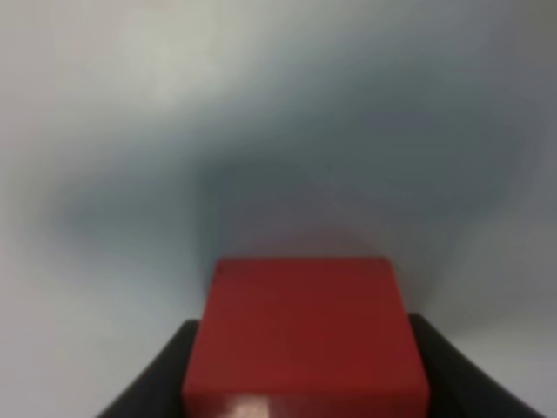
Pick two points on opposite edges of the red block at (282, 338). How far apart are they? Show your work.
Real size ≈ 4.1 cm
Endpoints: (197, 338), (412, 338)
Size in the image = 412 - 197 = 215 px
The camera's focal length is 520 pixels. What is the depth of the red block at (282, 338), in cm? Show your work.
Distance = focal length * real size / size in the image = 520 * 4.1 / 215 = 9.9 cm
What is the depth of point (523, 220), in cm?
11.2
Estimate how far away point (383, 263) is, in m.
0.118
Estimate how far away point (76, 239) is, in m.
0.119
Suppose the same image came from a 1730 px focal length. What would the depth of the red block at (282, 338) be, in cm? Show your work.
Distance = focal length * real size / size in the image = 1730 * 4.1 / 215 = 33.0 cm
